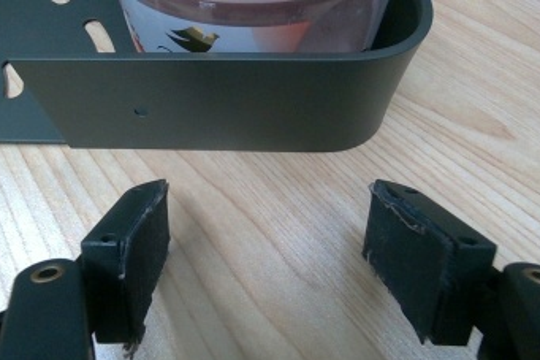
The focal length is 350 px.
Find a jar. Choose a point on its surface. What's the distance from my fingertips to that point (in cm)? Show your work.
Where the fingertips would meet: pixel (261, 210), depth: about 11.2 cm
Jar: pixel (247, 27), depth: about 8.7 cm
Ahead = object depth - fingertip depth = 8.7 - 11.2 = -2.5 cm
Right of the fingertips: about -0.5 cm
Down from the fingertips: about -4.8 cm
Total distance = sqrt(ahead^2 + right^2 + down^2) = sqrt((-2.5)^2 + (-0.5)^2 + (-4.8)^2) = 5.4 cm
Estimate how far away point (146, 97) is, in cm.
10.5
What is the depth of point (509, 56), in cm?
14.7
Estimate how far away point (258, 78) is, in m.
0.097
